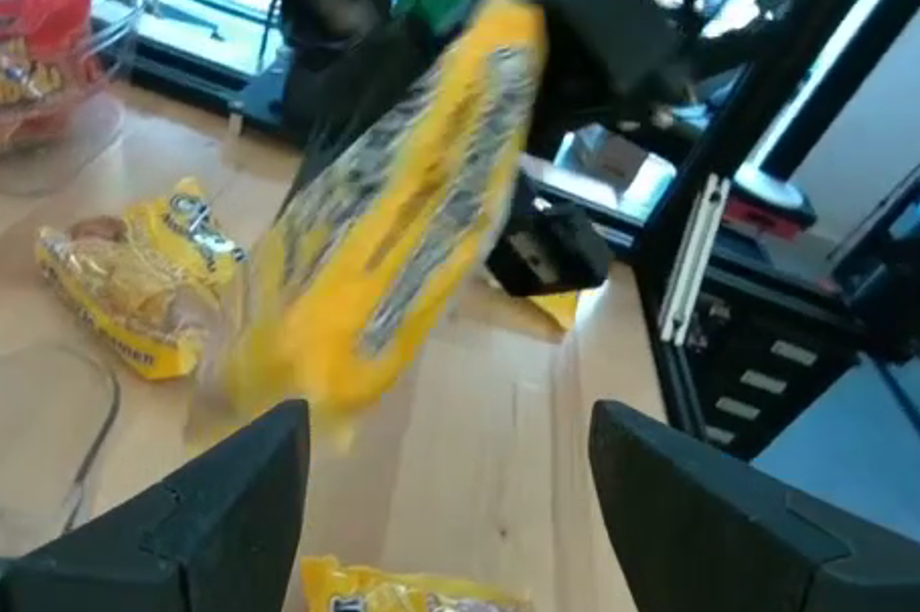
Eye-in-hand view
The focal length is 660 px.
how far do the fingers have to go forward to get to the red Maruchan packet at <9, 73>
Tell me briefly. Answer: 36.1 centimeters or so.
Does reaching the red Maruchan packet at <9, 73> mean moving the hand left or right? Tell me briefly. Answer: Going by the photo, left.
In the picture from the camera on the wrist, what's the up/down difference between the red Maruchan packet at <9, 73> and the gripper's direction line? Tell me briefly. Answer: 5.6 centimeters up in the tool frame.
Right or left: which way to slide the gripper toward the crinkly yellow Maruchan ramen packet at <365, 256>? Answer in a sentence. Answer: I'm going with left.
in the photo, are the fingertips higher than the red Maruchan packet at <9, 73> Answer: No.
